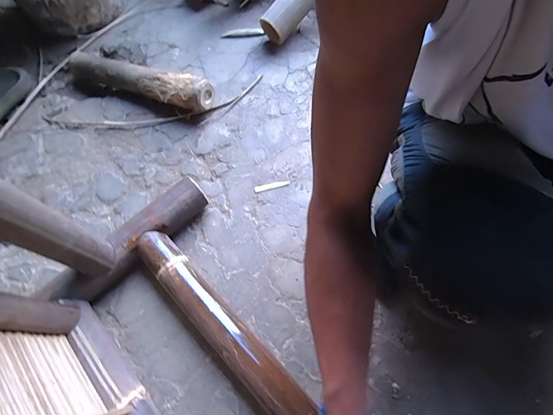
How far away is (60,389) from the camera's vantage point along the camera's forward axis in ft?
1.352

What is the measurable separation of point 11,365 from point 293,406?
1.160ft

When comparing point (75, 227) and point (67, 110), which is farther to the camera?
point (67, 110)

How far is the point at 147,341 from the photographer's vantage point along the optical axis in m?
0.553

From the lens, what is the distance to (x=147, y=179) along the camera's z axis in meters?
0.688

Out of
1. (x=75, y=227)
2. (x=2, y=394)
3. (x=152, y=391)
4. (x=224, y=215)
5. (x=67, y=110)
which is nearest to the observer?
(x=2, y=394)

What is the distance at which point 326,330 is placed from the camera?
312 mm

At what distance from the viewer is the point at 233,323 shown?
0.500 metres

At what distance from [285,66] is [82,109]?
50.0cm

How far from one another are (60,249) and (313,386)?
1.400 feet

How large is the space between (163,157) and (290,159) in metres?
0.283

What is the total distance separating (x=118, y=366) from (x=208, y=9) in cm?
87.8

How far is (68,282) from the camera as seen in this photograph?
52.8 centimetres

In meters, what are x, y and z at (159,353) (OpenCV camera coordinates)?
(-0.199, 0.247, 0.543)

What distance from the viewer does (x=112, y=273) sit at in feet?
1.824

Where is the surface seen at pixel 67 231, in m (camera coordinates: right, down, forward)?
(-0.282, 0.033, 0.433)

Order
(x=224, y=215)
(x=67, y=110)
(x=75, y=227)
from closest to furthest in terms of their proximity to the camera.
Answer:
1. (x=75, y=227)
2. (x=224, y=215)
3. (x=67, y=110)

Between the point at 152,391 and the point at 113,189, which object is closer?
the point at 152,391

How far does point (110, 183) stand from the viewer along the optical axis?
2.267ft

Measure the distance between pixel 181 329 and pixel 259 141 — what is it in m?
0.408

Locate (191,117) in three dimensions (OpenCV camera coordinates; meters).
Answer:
(-0.197, -0.209, 0.740)

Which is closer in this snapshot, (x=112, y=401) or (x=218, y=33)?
(x=112, y=401)

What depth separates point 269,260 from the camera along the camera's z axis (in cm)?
59.9
